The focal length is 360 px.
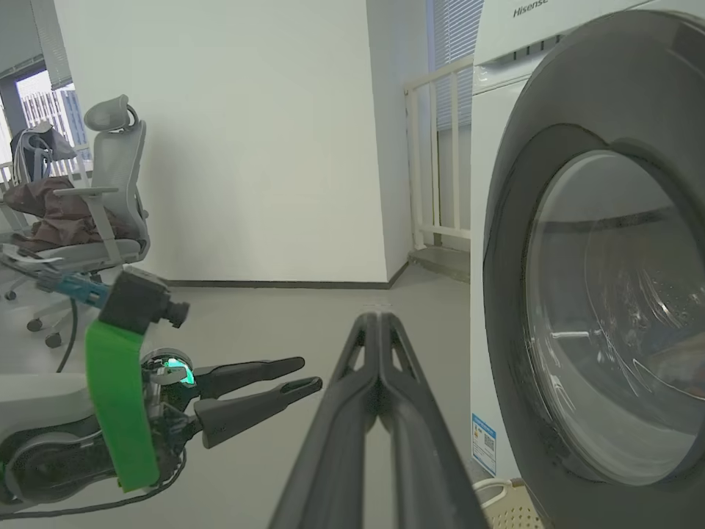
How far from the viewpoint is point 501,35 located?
46.7cm

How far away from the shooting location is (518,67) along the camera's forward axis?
446 millimetres

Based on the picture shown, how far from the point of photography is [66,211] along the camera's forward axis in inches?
61.13

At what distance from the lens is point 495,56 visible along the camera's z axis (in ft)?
1.567

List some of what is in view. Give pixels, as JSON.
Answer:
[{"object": "white wall", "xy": [228, 132]}, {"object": "office chair", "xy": [106, 184]}]

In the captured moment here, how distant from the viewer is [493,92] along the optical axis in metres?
0.490
